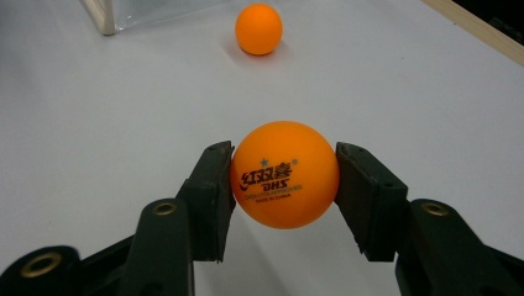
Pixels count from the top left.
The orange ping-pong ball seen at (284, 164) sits 3 in from the camera.
